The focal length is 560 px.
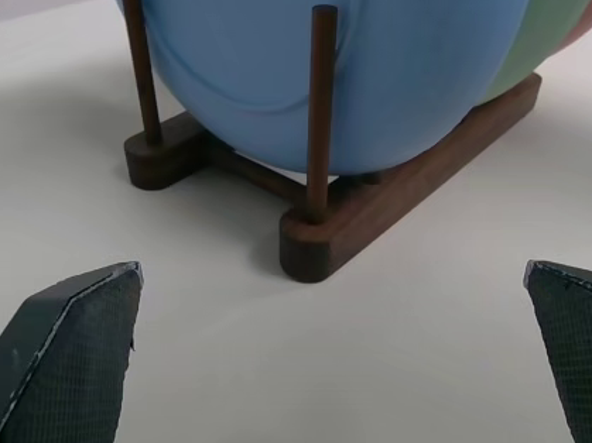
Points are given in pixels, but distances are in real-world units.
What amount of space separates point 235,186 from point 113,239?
6.2 cm

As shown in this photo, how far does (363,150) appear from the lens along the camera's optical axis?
0.200 meters

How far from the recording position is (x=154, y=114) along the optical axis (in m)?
0.253

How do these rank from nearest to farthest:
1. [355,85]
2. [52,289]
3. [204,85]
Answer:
[52,289] < [355,85] < [204,85]

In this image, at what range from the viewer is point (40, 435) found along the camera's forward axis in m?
0.062

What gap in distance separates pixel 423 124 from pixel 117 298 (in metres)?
0.130

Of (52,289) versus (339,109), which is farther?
(339,109)

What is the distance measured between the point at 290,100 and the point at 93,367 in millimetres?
138

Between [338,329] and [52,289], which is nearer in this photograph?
[52,289]

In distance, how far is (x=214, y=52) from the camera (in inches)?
8.45

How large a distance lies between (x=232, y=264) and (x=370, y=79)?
8.8cm

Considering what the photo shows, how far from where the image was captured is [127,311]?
3.71 inches

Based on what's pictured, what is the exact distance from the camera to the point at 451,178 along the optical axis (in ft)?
0.891

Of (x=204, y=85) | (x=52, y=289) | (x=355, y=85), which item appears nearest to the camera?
(x=52, y=289)

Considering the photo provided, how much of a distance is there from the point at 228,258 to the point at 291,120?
0.059m

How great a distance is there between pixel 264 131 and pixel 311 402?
0.342 feet

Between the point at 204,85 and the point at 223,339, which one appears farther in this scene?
the point at 204,85

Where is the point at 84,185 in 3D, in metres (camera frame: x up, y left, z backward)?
(0.017, 0.098, -0.255)

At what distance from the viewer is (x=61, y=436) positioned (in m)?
0.067

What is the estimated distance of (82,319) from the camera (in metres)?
0.075

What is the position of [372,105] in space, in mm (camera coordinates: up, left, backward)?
(38, -25, -182)

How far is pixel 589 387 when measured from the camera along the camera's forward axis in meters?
0.083

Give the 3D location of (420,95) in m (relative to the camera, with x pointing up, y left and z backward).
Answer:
(0.040, -0.039, -0.177)
